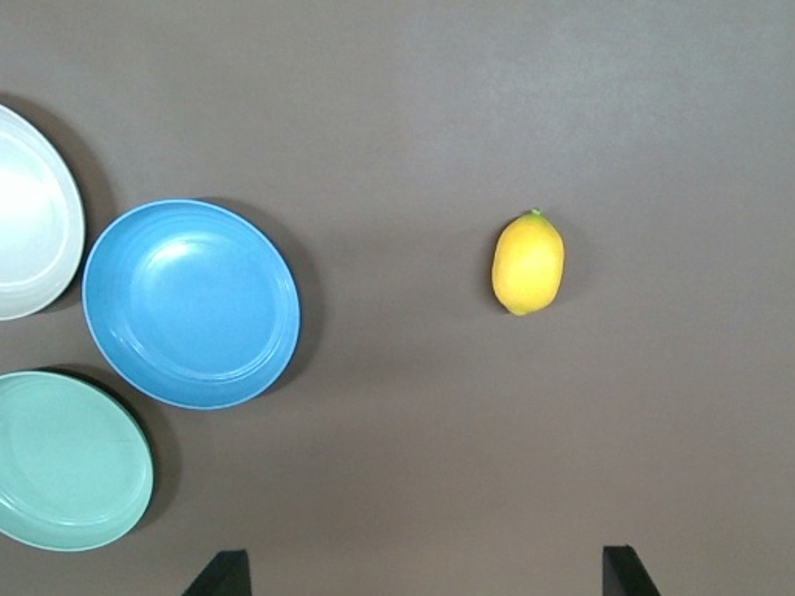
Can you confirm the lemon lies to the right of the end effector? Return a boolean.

true

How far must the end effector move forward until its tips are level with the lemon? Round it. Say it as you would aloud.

fourteen inches

